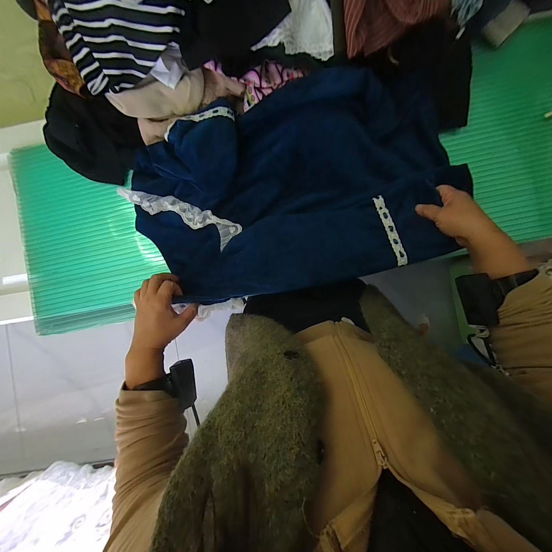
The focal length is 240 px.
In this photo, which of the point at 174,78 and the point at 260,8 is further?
the point at 174,78

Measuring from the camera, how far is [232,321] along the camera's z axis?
564mm

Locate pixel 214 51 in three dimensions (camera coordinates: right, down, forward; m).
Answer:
(-0.094, -0.344, 0.369)

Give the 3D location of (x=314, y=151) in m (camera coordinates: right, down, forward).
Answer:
(0.069, -0.226, 0.437)

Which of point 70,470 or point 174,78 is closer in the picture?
point 174,78

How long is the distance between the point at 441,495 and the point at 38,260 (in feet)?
2.369

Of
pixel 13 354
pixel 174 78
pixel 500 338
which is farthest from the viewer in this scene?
pixel 13 354

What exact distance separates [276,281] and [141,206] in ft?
0.990

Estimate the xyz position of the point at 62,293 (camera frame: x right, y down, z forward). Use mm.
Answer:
(-460, 37, 518)

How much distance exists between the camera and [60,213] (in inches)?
20.57

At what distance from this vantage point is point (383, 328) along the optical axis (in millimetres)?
302

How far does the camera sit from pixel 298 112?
0.416 meters

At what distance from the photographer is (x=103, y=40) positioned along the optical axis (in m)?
0.344

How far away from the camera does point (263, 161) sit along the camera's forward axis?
0.448 metres

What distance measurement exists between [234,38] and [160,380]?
52.7 cm

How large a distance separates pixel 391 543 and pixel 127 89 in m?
0.609

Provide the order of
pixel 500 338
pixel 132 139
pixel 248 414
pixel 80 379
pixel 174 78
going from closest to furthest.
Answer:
pixel 248 414 < pixel 500 338 < pixel 174 78 < pixel 132 139 < pixel 80 379

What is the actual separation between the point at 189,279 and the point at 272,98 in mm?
351

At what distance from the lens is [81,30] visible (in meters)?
0.347

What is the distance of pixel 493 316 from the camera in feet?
1.053

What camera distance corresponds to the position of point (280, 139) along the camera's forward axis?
435mm

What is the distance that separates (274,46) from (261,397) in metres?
0.472

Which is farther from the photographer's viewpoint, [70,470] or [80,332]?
[80,332]
